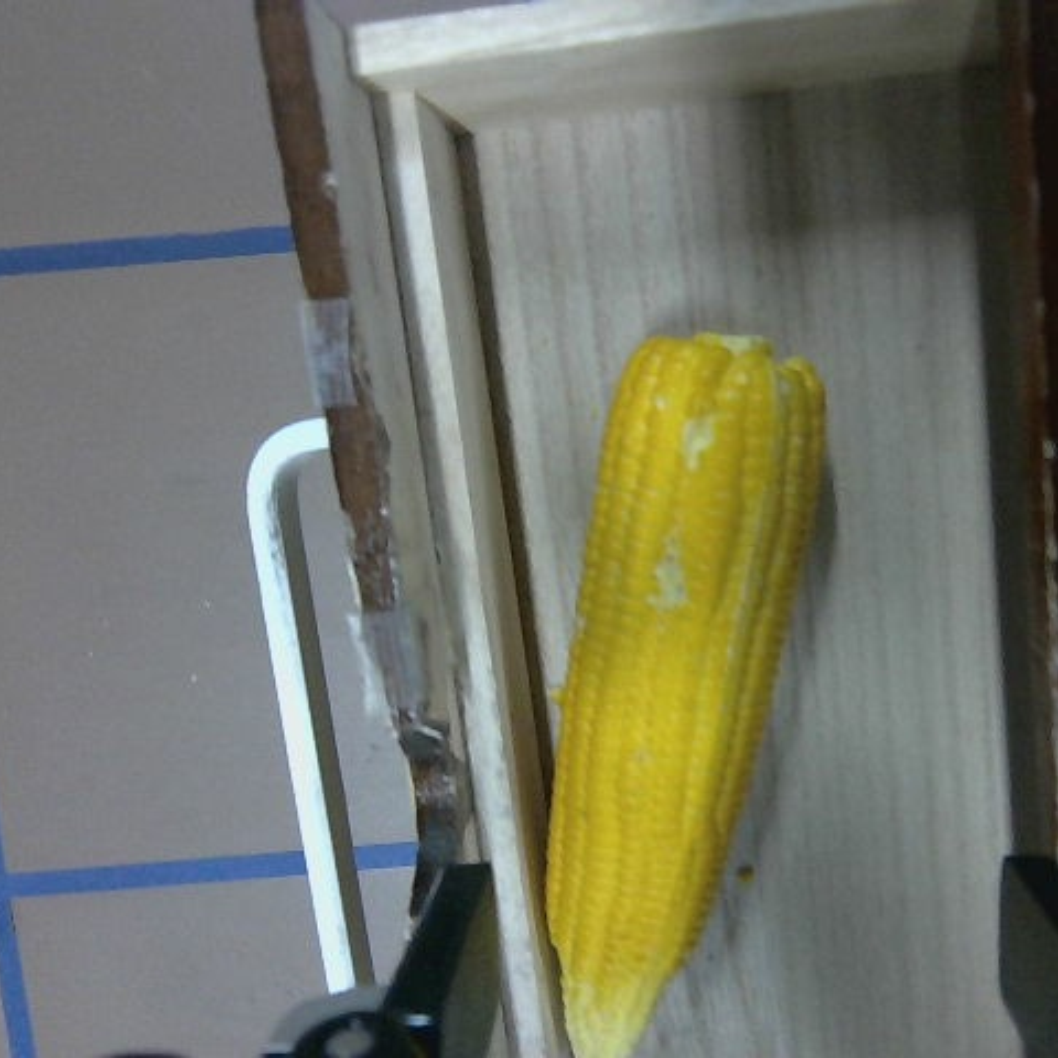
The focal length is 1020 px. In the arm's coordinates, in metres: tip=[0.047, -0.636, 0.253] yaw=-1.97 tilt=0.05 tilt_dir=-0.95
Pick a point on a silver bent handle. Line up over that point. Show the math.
Silver bent handle: pixel (272, 486)
Spot straight below the gripper: (707, 749)
Offset right in the image ≈ -0.104 m
Offset up in the image ≈ 0.065 m
Image right, in the arm's axes = (cos(yaw), sin(yaw)) = (cos(-1.97), sin(-1.97)) = (-0.389, -0.921)
Image up, in the arm's axes = (-sin(yaw), cos(yaw)) = (0.921, -0.389)
Move = offset right · image right + offset up · image up = -0.104 · (-0.389, -0.921) + 0.065 · (0.921, -0.389) = (0.100, 0.070) m
New position = tip + move = (0.047, -0.636) + (0.100, 0.070) = (0.147, -0.566) m
Distance to move = √(0.100² + 0.070²) = 0.122 m
Lined up to begin with (within 0.02 m)? 0.122 ≥ 0.02, so no
